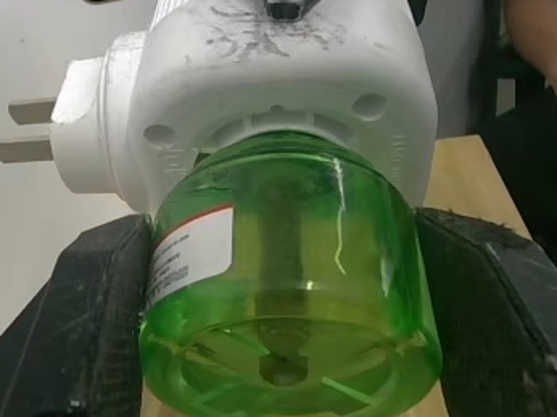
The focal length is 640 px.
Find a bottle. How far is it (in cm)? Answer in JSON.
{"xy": [290, 327], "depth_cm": 7.5}
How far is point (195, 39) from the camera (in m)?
0.100
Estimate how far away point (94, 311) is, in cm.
7.0
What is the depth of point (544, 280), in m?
0.072
